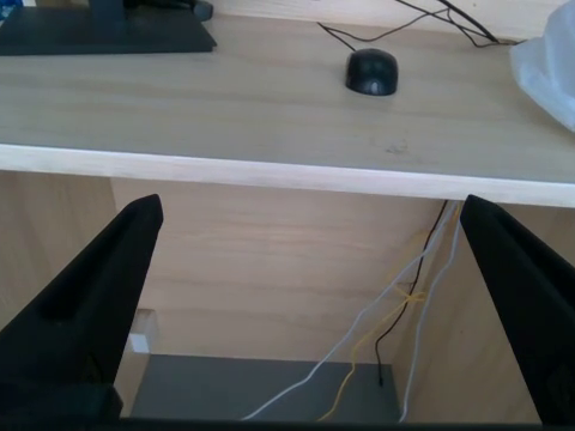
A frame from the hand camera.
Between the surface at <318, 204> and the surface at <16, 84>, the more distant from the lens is the surface at <318, 204>.
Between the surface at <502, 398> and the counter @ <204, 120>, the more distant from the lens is the surface at <502, 398>.
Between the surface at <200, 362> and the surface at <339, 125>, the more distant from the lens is the surface at <200, 362>.
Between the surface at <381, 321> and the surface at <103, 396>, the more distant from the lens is the surface at <381, 321>.
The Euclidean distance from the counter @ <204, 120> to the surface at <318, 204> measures 535 millimeters.
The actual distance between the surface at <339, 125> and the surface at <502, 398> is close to 597 millimeters.
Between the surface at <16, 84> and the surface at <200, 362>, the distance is 944 millimeters.
